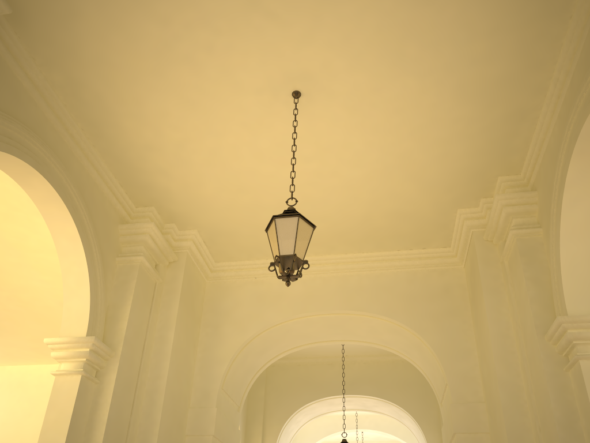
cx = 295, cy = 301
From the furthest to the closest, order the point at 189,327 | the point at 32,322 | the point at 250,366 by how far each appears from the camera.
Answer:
the point at 32,322
the point at 250,366
the point at 189,327

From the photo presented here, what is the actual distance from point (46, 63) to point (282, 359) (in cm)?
877

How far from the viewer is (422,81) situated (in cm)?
559

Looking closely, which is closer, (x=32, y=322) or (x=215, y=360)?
(x=215, y=360)

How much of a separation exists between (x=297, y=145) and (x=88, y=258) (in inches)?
120

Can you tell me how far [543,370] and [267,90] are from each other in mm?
4441

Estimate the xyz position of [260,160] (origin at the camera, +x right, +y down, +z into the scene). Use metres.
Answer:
(-0.46, -1.89, 6.75)

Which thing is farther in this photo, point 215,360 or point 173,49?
point 215,360

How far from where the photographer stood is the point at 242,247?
8.58m

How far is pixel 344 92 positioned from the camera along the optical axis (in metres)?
5.75

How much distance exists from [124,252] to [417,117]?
448 centimetres

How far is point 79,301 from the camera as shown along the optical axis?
6.48 meters

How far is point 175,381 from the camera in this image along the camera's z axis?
7.50 meters

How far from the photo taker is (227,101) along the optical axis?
233 inches

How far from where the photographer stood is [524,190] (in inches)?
268

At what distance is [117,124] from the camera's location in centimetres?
628

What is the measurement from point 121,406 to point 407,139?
5013 mm

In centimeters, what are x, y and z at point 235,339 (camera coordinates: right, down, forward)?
(-100, 63, 846)

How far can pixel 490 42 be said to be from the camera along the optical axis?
516 centimetres

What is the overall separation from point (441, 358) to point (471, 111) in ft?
11.8

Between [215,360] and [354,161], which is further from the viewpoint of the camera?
[215,360]

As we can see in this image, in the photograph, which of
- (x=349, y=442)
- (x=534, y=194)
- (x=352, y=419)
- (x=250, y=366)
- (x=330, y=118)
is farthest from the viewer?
(x=349, y=442)

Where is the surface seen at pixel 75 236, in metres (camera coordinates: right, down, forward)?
(-2.74, -0.82, 6.31)
